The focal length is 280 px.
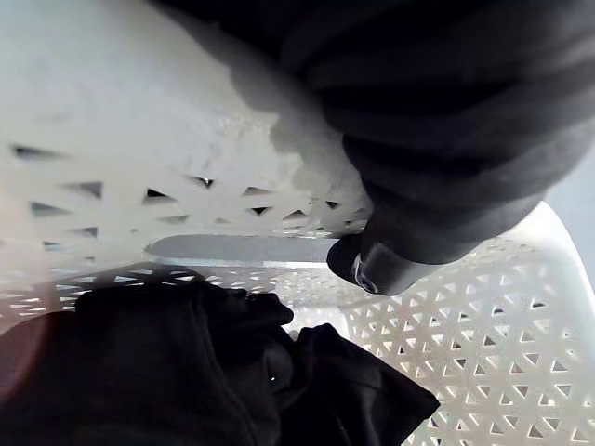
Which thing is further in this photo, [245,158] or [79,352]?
[79,352]

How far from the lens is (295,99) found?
5.5 cm

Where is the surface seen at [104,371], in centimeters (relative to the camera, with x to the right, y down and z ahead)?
(-6.8, 4.7, 9.6)

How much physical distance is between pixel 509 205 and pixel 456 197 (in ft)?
0.046

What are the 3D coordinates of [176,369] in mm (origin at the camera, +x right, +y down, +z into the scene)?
(-47, 50, 102)

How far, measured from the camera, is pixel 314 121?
60 millimetres

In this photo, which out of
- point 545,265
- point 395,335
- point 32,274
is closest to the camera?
point 32,274

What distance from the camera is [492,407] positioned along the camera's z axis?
160 mm

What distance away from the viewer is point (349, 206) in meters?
0.089

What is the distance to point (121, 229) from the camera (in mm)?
73

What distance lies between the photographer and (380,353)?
0.751ft

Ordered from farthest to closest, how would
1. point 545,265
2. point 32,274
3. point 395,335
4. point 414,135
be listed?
point 395,335, point 545,265, point 32,274, point 414,135

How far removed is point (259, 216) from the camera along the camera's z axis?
81 mm

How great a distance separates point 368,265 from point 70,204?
0.084 m

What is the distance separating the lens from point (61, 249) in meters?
0.076

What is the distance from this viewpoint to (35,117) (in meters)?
0.043

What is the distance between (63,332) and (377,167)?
0.122 meters

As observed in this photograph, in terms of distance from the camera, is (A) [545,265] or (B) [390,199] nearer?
(B) [390,199]

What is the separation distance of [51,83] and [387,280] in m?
0.095

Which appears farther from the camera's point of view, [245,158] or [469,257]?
[469,257]

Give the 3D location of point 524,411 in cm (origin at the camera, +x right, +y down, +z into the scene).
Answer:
(11.6, 9.4, 14.8)

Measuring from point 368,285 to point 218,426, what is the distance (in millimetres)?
71
